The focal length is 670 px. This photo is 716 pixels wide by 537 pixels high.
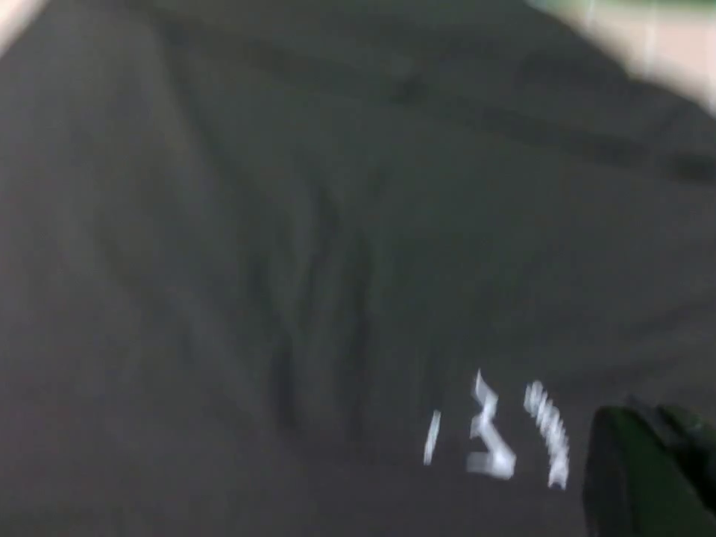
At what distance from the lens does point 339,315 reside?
0.387 metres

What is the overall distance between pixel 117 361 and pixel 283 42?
10.59 inches

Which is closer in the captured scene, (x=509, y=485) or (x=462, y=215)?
(x=509, y=485)

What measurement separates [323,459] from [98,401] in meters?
0.129

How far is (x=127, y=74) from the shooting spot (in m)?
0.508

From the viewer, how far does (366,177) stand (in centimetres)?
44.0

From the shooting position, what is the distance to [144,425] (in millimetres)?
364

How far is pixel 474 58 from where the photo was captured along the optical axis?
0.489 meters

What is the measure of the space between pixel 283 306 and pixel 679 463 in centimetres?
31.6

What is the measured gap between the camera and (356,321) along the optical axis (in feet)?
1.262

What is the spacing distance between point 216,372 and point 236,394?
1.8cm

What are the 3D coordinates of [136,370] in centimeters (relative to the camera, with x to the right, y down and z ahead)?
(-12.2, 5.7, 38.2)

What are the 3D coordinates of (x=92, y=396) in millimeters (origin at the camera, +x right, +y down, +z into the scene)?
(-144, 70, 376)

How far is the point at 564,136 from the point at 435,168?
8.9 cm

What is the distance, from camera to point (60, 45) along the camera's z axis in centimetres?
53.0

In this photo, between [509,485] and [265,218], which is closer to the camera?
[509,485]

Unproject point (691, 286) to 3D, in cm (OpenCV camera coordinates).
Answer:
(18.8, 1.0, 37.5)

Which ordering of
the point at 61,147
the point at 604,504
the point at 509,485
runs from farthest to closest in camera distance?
the point at 61,147
the point at 509,485
the point at 604,504

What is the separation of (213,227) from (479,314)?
0.572ft

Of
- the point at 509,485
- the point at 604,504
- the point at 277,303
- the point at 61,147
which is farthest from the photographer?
the point at 61,147

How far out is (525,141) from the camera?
44.4cm

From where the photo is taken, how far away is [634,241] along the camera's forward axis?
1.296 feet

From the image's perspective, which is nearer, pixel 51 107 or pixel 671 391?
pixel 671 391
